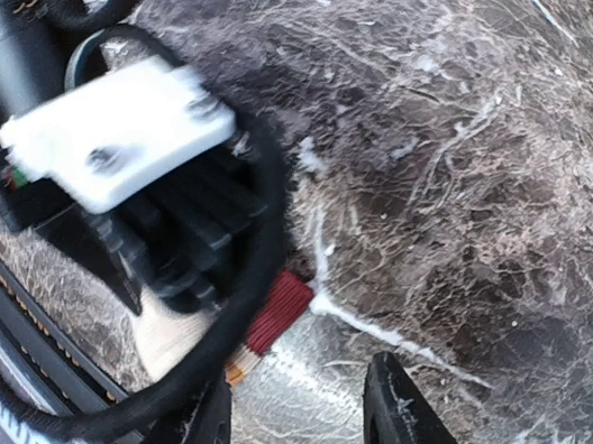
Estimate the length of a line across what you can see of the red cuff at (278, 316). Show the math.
Physical size ≈ 4.2 cm
Endpoints: (257, 355), (300, 278)
Size in the image = √((300 − 257)² + (355 − 278)²) = 88 px
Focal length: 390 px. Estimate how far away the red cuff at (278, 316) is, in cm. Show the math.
Distance from the camera = focal length × physical size ÷ size in the image = 390 × 4.2 ÷ 88 = 18.6 cm
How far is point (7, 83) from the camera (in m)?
0.096
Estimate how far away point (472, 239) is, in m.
0.170
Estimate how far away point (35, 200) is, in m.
0.103
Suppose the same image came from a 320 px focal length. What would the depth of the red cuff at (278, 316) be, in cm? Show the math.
Distance from the camera = focal length × physical size ÷ size in the image = 320 × 4.2 ÷ 88 = 15.3 cm
